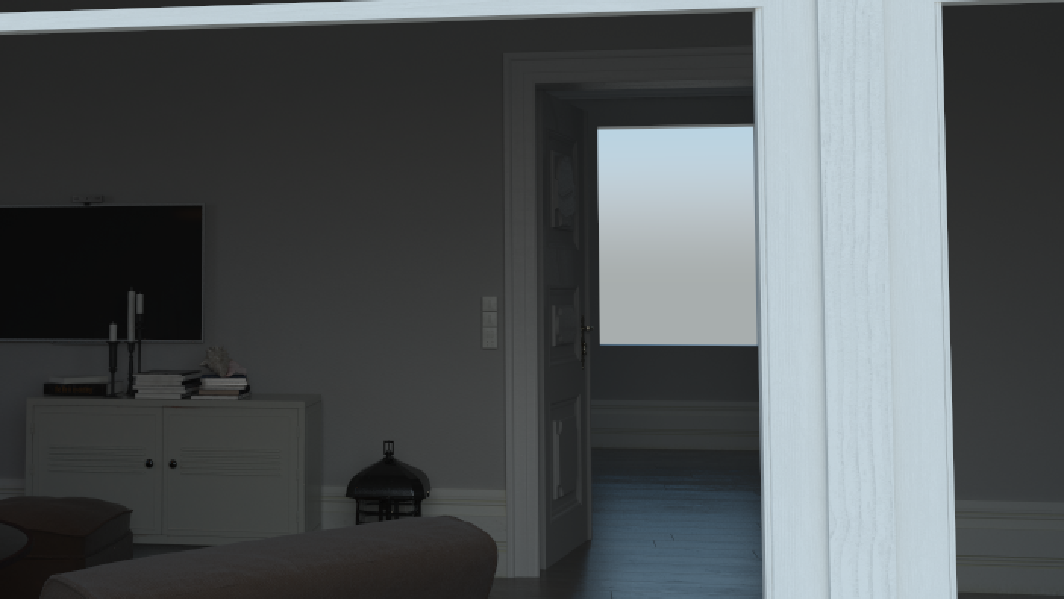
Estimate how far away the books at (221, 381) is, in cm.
550.6
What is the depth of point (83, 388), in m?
5.662
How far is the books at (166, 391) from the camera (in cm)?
553.8
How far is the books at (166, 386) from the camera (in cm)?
554.9
